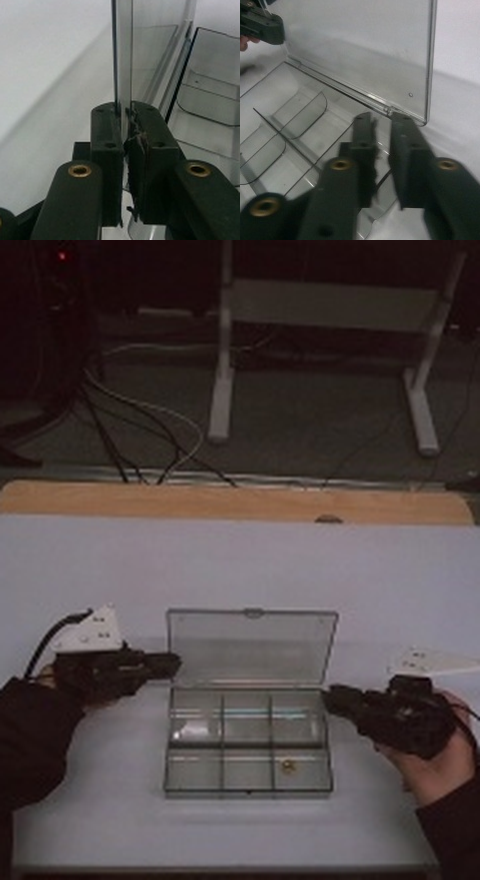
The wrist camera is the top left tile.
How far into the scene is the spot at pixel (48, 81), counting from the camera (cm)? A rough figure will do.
approximately 24 cm
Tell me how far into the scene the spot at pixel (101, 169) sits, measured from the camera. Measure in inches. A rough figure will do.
approximately 3 in
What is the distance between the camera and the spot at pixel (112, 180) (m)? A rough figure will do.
approximately 0.08 m
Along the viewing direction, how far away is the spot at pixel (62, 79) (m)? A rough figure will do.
approximately 0.24 m
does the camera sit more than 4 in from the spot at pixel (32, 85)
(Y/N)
Y
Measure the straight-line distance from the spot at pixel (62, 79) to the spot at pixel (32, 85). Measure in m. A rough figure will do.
approximately 0.03 m
